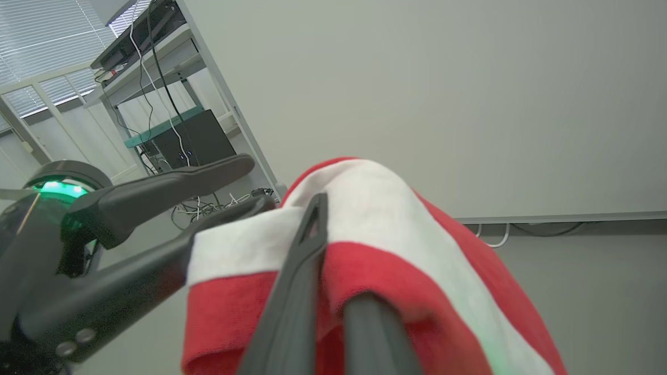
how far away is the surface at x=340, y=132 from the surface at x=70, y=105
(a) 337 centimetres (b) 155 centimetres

(a)

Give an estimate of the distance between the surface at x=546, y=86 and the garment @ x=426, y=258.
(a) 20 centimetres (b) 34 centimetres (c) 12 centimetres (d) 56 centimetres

(d)

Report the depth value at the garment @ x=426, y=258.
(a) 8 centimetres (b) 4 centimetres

(a)

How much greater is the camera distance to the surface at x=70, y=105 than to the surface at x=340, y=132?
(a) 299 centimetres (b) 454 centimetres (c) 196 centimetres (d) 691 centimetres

(c)

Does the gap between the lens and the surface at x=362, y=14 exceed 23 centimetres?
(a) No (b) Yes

(b)

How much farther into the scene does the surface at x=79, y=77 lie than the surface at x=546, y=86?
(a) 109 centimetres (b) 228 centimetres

(b)

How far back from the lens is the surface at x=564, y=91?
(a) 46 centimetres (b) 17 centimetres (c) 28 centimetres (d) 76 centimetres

(a)

